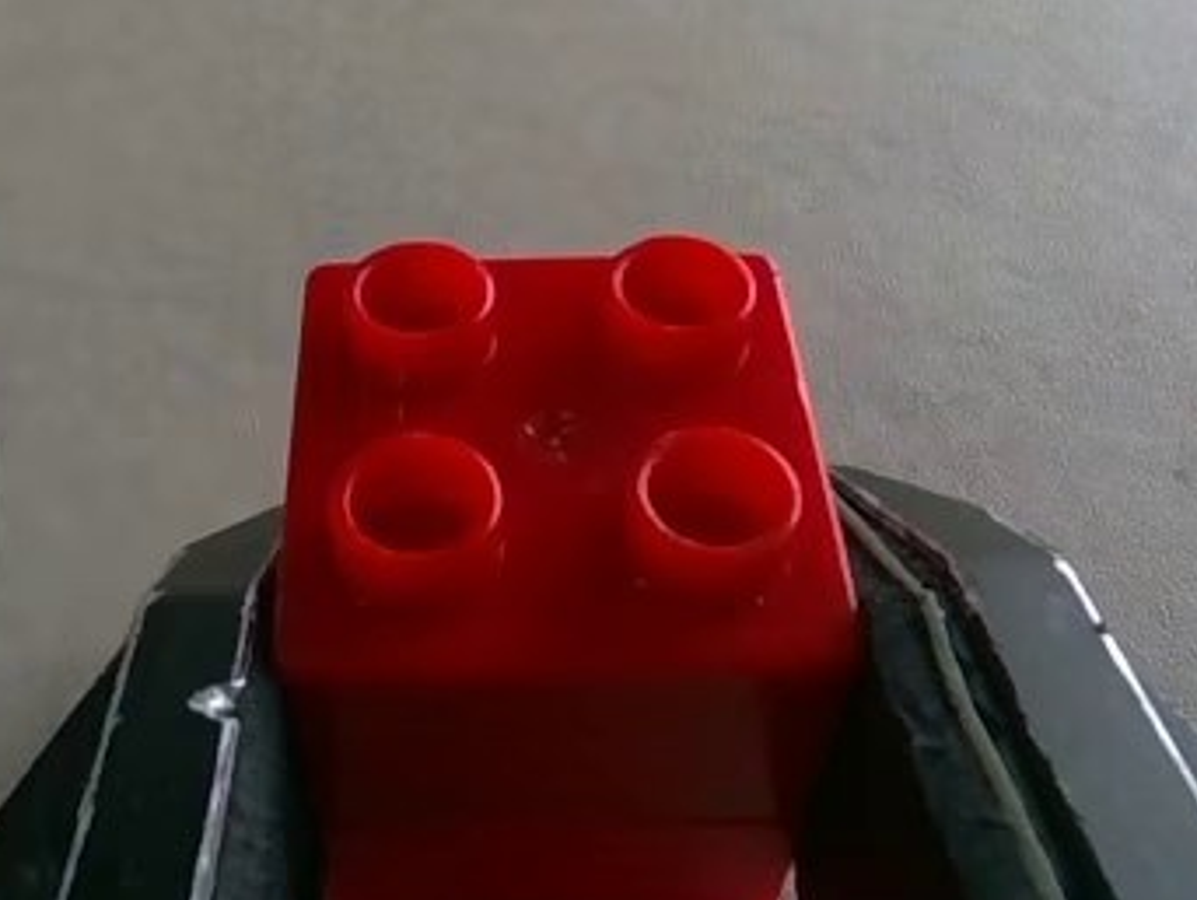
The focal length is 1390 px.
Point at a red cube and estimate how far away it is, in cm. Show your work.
Pixel: (568, 625)
Edges: (278, 586), (852, 586)
Apparent span = 852 - 278 = 574 px
True span ≈ 3.0 cm
Depth = focal length × true span / apparent span = 1390 × 3.0 / 574 = 7.3 cm
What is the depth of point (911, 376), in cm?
12.8
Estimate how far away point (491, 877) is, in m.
0.086
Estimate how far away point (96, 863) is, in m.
0.060
